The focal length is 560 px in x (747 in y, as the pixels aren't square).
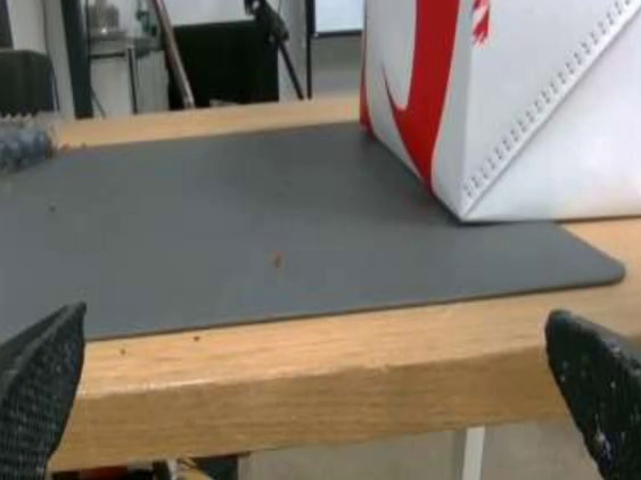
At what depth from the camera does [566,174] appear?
284mm

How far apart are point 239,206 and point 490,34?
0.157 m

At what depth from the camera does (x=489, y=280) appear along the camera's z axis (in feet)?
0.745

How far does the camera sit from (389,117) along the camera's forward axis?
0.406 metres

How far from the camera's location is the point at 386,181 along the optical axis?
1.213 feet

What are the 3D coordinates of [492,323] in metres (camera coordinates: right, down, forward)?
(0.059, 0.022, 0.196)

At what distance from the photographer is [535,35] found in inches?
10.76

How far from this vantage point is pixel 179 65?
254.8 centimetres

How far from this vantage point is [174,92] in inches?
102.84

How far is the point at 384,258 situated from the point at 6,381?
0.613ft

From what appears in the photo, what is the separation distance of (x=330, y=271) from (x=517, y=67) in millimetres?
117

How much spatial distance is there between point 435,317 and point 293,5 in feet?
8.364

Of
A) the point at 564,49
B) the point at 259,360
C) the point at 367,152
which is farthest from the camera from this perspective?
the point at 367,152

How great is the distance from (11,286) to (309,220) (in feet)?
0.499

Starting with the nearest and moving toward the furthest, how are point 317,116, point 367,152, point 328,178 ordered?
point 328,178 < point 367,152 < point 317,116

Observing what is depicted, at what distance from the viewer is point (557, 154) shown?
0.927 feet

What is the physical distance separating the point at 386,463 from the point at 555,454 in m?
0.438

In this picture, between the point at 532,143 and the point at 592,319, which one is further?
the point at 532,143

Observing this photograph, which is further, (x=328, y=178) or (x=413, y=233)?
(x=328, y=178)

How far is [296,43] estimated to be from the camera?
2.640 m

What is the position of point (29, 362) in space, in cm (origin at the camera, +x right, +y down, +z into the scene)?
(-5.0, 1.6, 8.9)

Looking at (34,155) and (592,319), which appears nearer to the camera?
(592,319)

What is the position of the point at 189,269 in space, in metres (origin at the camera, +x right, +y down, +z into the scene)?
(-0.061, 0.010, 0.252)
